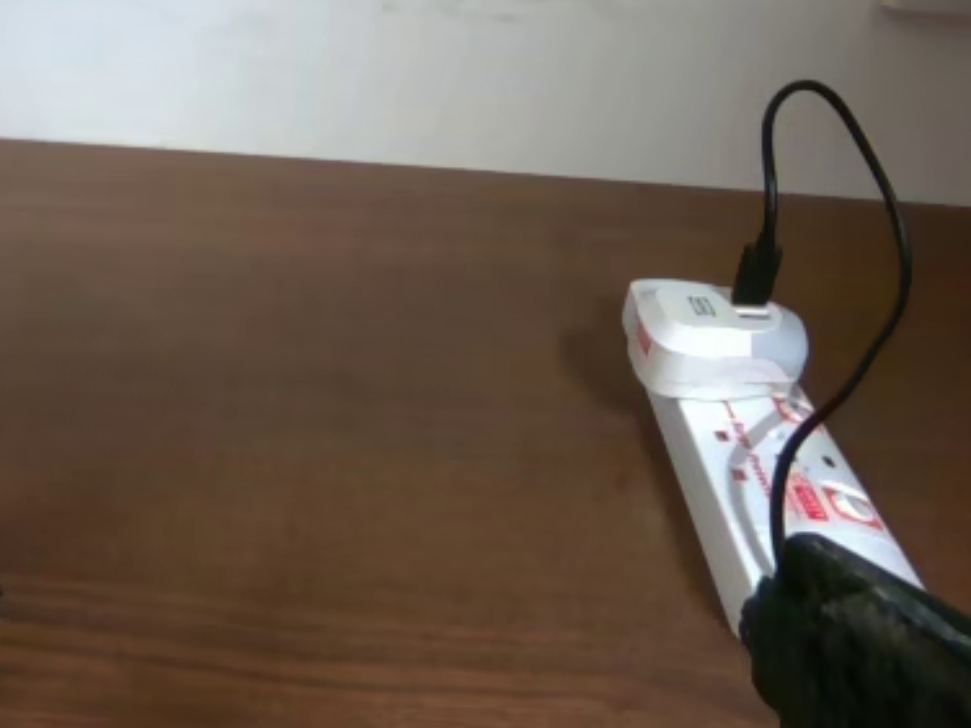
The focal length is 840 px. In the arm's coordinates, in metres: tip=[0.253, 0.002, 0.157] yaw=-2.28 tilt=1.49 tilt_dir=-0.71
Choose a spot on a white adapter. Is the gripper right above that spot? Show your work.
White adapter: at (711, 326)
Spot straight below the gripper: below the image
Offset right in the image: about 0.147 m
Offset up in the image: about 0.230 m
Image right, in the arm's axes = (cos(yaw), sin(yaw)) = (cos(-2.28), sin(-2.28)) = (-0.651, -0.759)
Image up, in the arm's axes = (-sin(yaw), cos(yaw)) = (0.759, -0.651)
Move = offset right * image right + offset up * image up = 0.147 * (-0.651, -0.759) + 0.230 * (0.759, -0.651) = (0.079, -0.261) m
Target = tip + move = (0.253, 0.002) + (0.079, -0.261) = (0.332, -0.259) m
Distance to move = sqrt(0.079^2 + (-0.261)^2) = 0.273 m
Lined up (within 0.02 m)? 0.273 >= 0.02, so no
